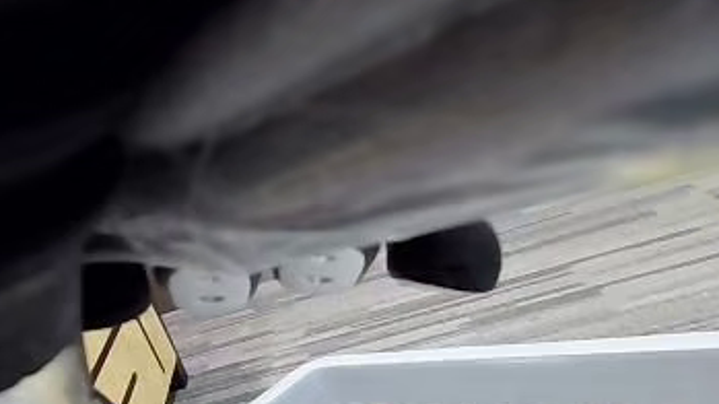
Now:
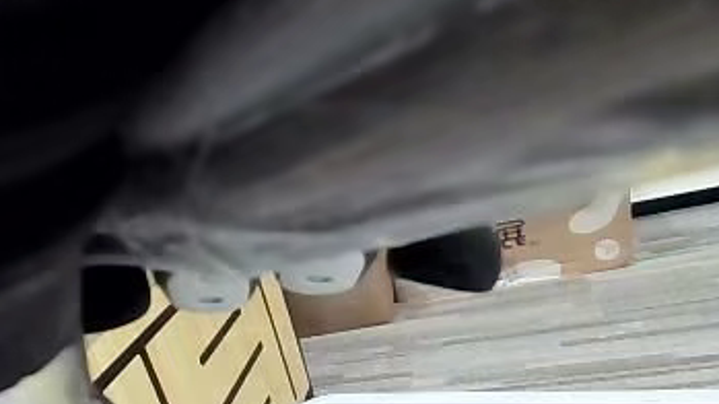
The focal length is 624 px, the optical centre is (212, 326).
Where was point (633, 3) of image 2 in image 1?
on the gripper
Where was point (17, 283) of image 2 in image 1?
on the gripper
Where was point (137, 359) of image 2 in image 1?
out of view
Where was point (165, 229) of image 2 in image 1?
on the gripper
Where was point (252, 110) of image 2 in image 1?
on the gripper
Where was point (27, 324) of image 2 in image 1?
on the gripper
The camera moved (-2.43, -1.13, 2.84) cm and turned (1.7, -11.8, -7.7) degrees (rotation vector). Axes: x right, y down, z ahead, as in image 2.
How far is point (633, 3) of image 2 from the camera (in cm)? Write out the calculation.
Match in image 1: it moves with the camera, so can't triangulate
Depth ≈ 4.6 cm
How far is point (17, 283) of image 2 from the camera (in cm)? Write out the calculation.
Match in image 1: it moves with the camera, so can't triangulate
Depth ≈ 6.7 cm
